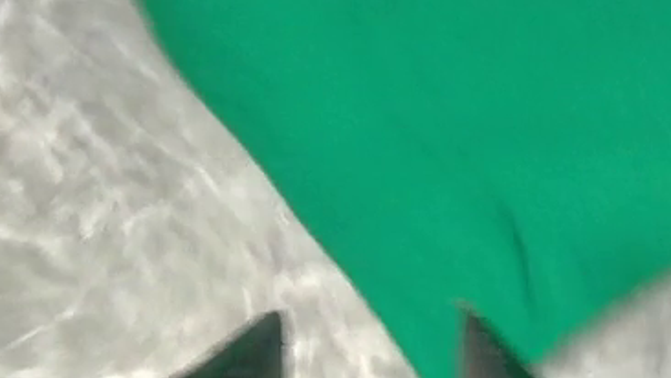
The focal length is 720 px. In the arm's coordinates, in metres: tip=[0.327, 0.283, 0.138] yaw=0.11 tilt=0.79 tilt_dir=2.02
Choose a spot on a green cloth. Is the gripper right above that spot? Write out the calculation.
Green cloth: pixel (521, 48)
Spot straight below the gripper: (491, 248)
Offset right in the image ≈ 0.011 m
Offset up in the image ≈ 0.069 m
Image right, in the arm's axes = (cos(yaw), sin(yaw)) = (cos(0.11), sin(0.11)) = (0.994, 0.110)
Image up, in the arm's axes = (-sin(yaw), cos(yaw)) = (-0.110, 0.994)
Move = offset right × image right + offset up × image up = 0.011 × (0.994, 0.110) + 0.069 × (-0.110, 0.994) = (0.003, 0.070) m
Goal = tip + move = (0.327, 0.283) + (0.003, 0.070) = (0.330, 0.353) m
Length of the move = √(0.003² + 0.070²) = 0.070 m
Lined up (within 0.02 m)? 0.070 ≥ 0.02, so no
